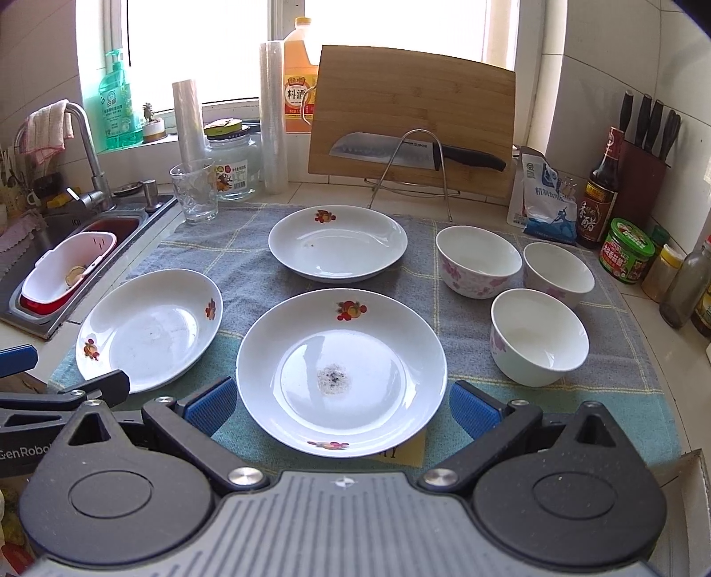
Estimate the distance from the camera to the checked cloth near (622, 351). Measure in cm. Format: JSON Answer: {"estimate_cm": 31.6}
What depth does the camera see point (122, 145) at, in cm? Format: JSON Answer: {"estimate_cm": 64.5}
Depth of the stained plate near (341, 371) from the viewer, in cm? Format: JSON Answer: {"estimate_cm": 29.7}
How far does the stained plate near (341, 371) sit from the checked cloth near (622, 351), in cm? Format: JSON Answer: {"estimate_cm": 36.7}
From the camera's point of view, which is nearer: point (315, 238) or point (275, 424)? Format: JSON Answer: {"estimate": "point (275, 424)"}
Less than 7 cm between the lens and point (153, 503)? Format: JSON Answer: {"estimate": true}
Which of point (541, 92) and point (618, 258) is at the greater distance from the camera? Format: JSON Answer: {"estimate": "point (541, 92)"}
